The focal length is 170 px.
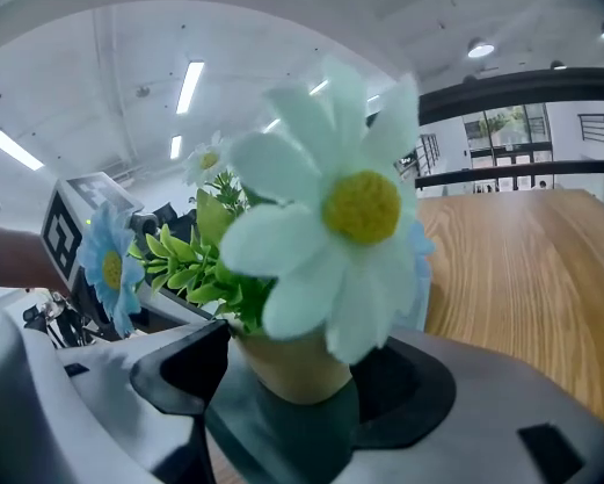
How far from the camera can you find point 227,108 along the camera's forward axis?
3.769 meters

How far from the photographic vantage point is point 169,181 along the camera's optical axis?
4.267 meters

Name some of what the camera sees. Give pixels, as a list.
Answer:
- large white flower [329, 215]

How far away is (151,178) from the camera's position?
3917mm

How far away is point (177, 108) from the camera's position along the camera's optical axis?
201.8 centimetres

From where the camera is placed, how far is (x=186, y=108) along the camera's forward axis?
2131 millimetres

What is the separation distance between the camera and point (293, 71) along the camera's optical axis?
3263 millimetres

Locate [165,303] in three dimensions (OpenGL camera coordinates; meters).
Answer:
(-0.106, -0.049, -0.112)

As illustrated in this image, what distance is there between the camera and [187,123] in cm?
352.4

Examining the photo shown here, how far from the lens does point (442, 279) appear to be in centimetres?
16.9

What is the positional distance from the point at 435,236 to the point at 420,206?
0.558 ft

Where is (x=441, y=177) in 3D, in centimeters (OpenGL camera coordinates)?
(41.9, 19.0, -43.5)
